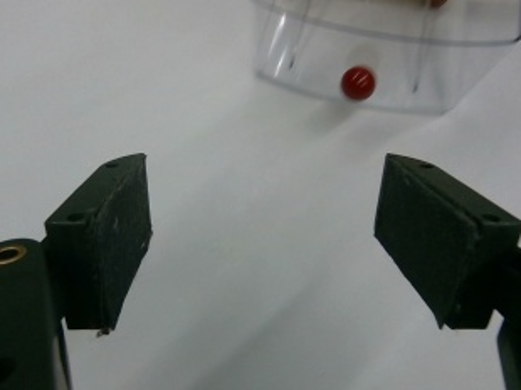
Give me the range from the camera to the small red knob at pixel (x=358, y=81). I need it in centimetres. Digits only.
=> 17.9
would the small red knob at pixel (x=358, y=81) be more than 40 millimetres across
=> No
